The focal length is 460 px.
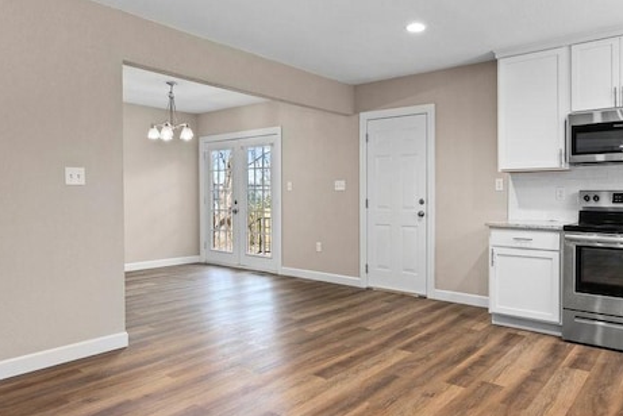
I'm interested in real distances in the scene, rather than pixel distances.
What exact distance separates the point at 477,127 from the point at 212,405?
3.55 metres

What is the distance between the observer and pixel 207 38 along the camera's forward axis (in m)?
4.02

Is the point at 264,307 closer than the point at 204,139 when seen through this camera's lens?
Yes

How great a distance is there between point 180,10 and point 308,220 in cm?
346

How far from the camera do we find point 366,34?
3874mm

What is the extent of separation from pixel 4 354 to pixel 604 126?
4543 mm

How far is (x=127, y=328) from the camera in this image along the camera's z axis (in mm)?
4149

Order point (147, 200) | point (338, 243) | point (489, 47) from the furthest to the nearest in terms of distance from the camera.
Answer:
point (147, 200), point (338, 243), point (489, 47)

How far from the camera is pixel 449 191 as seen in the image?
4852 millimetres

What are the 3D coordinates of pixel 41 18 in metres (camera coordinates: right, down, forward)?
(-1.75, -1.24, 3.21)

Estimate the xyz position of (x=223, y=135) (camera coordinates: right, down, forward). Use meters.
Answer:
(-1.42, -1.19, 7.78)

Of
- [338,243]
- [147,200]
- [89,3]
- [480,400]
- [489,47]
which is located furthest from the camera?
[147,200]

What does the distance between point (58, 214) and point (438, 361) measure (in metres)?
2.76

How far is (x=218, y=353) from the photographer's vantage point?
3452 millimetres

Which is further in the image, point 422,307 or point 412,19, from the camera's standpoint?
point 422,307

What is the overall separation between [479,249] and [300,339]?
2.13m

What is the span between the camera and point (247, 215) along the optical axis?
7508 mm

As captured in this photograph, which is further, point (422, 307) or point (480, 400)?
point (422, 307)

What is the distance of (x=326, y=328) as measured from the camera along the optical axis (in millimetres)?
3966

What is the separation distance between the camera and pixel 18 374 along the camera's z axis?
3142 mm

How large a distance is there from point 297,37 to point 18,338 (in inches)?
117

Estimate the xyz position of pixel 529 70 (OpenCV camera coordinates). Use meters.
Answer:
(1.92, -1.21, 3.89)

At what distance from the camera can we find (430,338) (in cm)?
364
